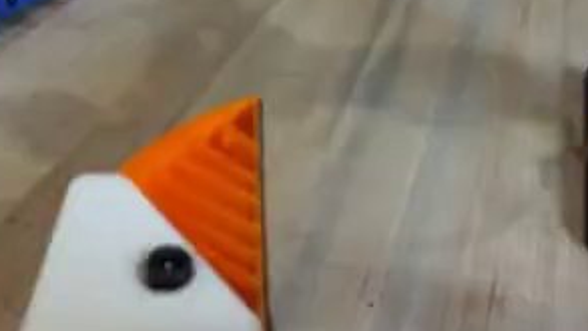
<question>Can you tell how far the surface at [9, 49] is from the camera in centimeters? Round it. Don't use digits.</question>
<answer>Forty-nine centimetres.</answer>
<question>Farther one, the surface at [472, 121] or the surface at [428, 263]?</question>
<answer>The surface at [472, 121].</answer>
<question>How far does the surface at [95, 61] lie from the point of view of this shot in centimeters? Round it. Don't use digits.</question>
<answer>Forty-nine centimetres.</answer>
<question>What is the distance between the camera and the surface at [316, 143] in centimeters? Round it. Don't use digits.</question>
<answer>Forty-five centimetres.</answer>
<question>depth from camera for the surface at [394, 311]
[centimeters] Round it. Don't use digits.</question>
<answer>Thirty-six centimetres.</answer>
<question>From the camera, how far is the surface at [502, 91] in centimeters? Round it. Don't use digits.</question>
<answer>Fifty-two centimetres.</answer>
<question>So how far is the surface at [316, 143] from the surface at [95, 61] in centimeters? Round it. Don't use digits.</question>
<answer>Sixteen centimetres.</answer>
